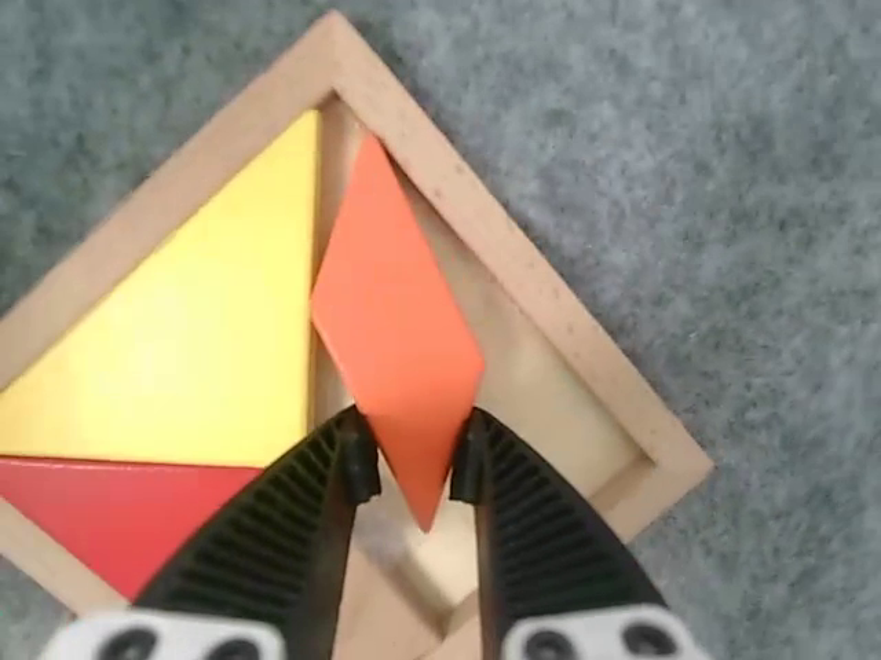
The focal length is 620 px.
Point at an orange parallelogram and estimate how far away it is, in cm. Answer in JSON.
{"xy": [397, 330], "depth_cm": 11.5}
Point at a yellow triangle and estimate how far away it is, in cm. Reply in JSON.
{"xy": [193, 344], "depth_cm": 11.9}
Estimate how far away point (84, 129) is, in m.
0.118
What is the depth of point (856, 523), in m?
0.155
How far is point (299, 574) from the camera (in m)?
0.084
